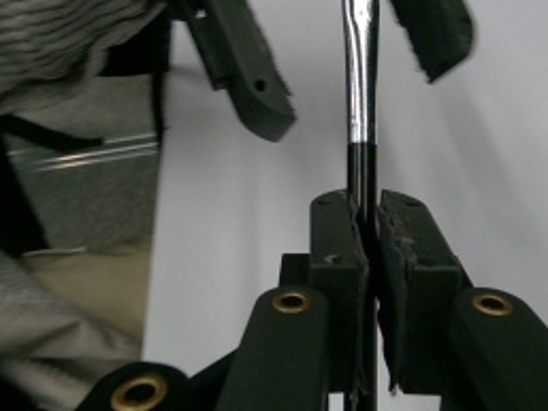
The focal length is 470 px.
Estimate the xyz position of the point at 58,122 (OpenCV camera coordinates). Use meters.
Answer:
(-0.575, -0.225, 1.296)

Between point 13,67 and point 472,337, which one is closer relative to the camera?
point 472,337

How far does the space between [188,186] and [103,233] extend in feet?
2.746

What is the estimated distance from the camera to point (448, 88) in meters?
0.287

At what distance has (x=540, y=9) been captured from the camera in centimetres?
32.1

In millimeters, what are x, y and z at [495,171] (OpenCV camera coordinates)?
(121, -19, 242)

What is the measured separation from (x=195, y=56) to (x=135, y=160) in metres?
0.848

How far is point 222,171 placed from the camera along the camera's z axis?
278 mm

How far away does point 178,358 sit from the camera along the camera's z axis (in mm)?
213

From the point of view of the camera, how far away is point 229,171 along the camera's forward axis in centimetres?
27.8

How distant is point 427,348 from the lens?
7.1 cm

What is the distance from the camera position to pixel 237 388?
0.175ft

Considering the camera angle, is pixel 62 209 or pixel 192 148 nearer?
pixel 192 148

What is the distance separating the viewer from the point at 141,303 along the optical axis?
0.346m

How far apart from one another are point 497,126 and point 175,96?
21.1cm

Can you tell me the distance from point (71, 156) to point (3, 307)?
0.978 metres

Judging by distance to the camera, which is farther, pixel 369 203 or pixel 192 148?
pixel 192 148

